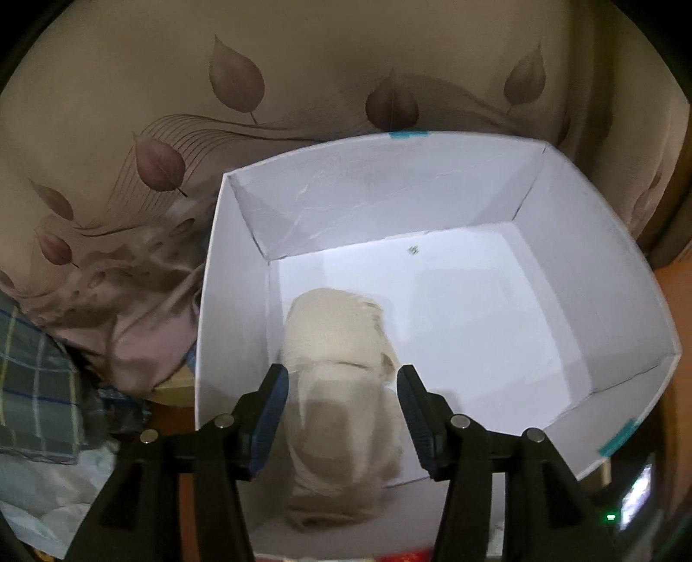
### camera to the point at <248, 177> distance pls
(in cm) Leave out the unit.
17.0

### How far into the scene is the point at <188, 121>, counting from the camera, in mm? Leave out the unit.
202

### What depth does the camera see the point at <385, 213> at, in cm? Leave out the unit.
22.8

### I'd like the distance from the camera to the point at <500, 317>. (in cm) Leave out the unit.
20.7

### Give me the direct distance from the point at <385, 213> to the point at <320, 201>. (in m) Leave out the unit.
0.061

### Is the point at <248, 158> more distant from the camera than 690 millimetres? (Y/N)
N.

